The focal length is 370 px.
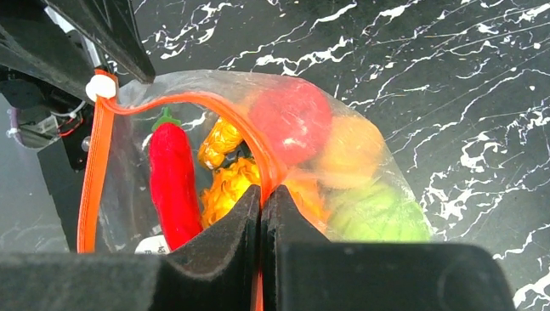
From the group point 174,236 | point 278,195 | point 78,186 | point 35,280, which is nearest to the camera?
point 35,280

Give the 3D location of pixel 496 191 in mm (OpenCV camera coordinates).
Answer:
(220, 36, 358)

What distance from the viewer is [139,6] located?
507 mm

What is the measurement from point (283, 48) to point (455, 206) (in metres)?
0.26

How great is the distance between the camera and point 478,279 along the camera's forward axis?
32 mm

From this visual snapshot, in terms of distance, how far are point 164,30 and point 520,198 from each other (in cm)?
46.0

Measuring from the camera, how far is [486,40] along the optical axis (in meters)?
0.39

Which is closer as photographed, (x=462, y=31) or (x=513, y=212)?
(x=513, y=212)

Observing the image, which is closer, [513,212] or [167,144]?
[167,144]

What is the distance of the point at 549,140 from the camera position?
35.7 cm

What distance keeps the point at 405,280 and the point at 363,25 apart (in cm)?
43.9

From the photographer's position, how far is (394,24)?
420 mm

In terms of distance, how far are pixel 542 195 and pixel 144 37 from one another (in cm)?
49.8

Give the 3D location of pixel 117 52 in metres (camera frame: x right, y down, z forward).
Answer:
(-0.088, -0.058, 0.207)

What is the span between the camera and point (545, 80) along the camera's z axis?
0.37 m

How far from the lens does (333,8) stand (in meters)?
0.44

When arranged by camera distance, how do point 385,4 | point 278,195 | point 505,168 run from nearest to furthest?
point 278,195 < point 505,168 < point 385,4

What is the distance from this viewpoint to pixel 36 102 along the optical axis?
1.349ft

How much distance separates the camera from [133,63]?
21.4 cm

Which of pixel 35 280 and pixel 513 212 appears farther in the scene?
pixel 513 212

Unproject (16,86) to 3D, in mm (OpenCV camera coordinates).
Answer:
(-261, -70, 374)

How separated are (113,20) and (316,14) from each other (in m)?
0.29

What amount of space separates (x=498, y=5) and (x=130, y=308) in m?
0.48
